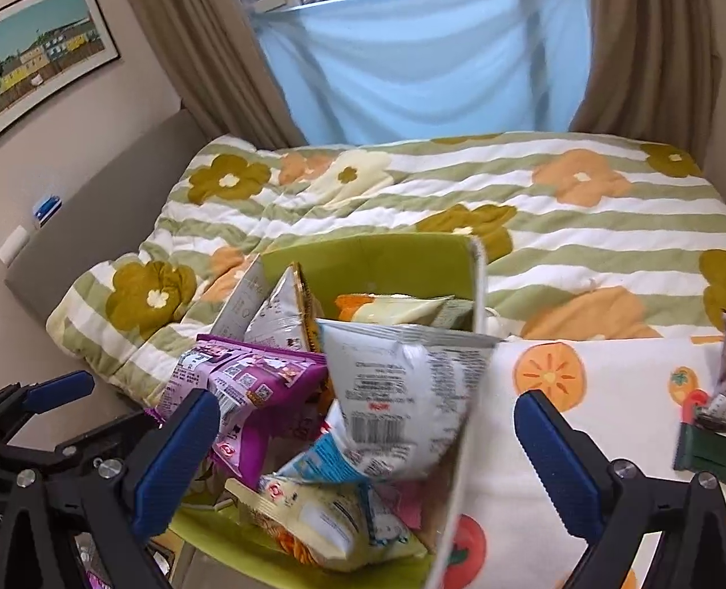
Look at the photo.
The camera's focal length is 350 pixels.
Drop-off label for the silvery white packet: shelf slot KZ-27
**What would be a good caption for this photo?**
A bin of colourful packets in front of a neatly spread bed.

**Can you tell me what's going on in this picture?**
A green bin full of snack packets sits between two dark gripper arms with blue pads, with a bed covered in a striped, flowery quilt behind it.

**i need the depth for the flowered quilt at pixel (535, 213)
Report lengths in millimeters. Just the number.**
745

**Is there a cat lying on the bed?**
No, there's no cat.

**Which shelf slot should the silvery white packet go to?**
It should go to shelf slot KZ-27.

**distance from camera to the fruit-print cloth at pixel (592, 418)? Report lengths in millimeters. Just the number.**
269

